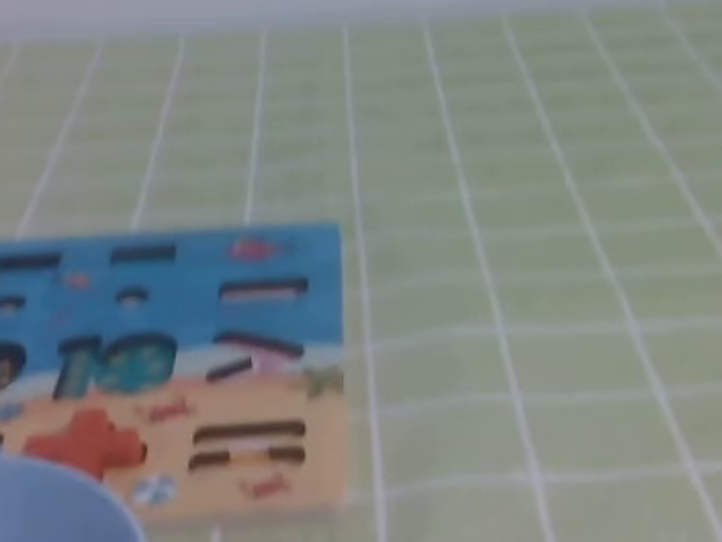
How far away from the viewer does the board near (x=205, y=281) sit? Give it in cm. Close to 49.3 cm.
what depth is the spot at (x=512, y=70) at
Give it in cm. Roughly 69.6 cm from the viewpoint.
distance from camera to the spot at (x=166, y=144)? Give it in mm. Depth: 631 mm.
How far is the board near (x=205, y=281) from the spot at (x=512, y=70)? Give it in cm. Just about 27.8 cm.
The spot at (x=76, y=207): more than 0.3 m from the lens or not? yes
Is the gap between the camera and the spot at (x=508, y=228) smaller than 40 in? yes
